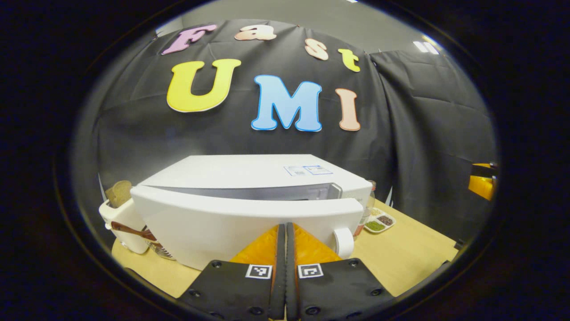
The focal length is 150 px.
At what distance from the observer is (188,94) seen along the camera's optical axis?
469mm

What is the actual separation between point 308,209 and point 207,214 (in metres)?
0.112

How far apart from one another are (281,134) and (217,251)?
0.629 meters

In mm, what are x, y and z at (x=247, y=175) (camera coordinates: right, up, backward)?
(-69, -24, -251)

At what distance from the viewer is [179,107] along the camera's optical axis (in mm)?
466

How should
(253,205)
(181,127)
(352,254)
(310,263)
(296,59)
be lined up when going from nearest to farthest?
1. (310,263)
2. (253,205)
3. (352,254)
4. (181,127)
5. (296,59)

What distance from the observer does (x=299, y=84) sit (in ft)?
2.174

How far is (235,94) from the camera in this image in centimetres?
56.5

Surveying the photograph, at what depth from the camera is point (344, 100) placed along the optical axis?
2.524ft

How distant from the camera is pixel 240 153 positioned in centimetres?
64.3

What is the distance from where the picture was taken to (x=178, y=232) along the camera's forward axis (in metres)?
0.132

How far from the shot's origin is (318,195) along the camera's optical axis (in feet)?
0.749

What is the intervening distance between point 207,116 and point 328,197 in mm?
610

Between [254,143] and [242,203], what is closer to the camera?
[242,203]

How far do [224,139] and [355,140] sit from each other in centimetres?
75.2

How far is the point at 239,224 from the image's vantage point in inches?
5.36

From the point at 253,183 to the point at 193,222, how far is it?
0.376ft

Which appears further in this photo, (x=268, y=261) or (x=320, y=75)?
(x=320, y=75)

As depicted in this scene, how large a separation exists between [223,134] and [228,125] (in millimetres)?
51

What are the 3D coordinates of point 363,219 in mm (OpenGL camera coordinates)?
(222, -178, -332)

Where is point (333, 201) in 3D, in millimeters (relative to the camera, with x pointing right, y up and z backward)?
(59, -53, -164)

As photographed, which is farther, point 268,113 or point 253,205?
point 268,113

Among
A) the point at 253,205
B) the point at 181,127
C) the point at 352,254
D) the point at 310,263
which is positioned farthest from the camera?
the point at 181,127
